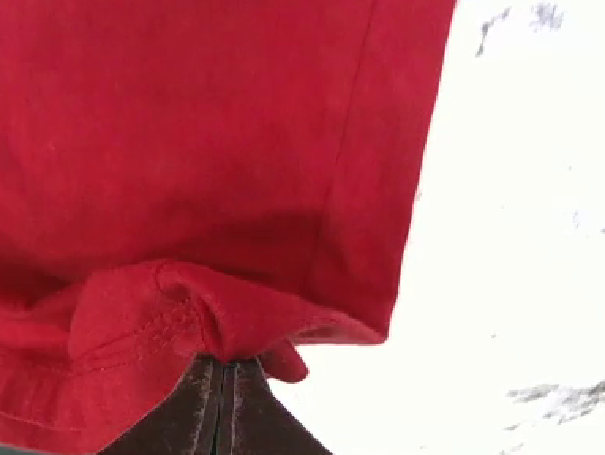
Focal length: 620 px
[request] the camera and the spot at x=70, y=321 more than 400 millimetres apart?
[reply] no
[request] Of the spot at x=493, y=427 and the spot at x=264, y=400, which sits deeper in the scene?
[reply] the spot at x=493, y=427
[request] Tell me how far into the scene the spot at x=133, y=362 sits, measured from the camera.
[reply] approximately 200 millimetres
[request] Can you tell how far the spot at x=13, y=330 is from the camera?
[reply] approximately 216 millimetres
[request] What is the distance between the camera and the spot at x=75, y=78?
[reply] approximately 185 millimetres
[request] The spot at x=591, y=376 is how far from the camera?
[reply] approximately 212 millimetres
